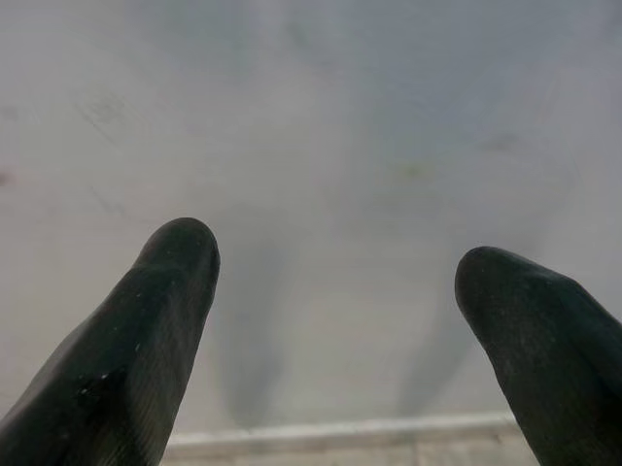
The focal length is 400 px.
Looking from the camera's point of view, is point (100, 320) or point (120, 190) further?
point (120, 190)

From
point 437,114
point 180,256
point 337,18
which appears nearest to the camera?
point 180,256

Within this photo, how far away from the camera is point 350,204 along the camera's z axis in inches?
14.29

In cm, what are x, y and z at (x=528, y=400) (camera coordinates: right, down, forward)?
(4.0, 3.2, 7.4)

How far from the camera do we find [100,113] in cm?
29.0

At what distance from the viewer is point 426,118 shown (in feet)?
1.018

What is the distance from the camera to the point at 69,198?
0.338 metres

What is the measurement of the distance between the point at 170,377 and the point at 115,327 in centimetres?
1.6

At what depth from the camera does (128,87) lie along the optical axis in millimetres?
278

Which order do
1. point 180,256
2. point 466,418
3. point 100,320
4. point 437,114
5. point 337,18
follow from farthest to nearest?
1. point 466,418
2. point 437,114
3. point 337,18
4. point 180,256
5. point 100,320

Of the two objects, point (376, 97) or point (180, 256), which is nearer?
point (180, 256)

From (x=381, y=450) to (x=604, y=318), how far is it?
0.849 m

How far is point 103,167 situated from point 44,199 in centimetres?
6.7

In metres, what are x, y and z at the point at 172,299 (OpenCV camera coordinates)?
(-0.025, 0.012, 0.070)

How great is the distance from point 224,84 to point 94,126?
0.106m

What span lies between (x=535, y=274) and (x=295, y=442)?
787 millimetres

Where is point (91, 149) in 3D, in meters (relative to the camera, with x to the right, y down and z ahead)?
(-0.174, -0.065, 0.309)

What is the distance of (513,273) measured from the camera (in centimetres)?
8.3

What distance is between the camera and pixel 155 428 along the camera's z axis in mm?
67

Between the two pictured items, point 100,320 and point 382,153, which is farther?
point 382,153

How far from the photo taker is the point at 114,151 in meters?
0.312

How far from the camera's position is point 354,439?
0.769 meters

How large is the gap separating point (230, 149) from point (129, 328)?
270 millimetres
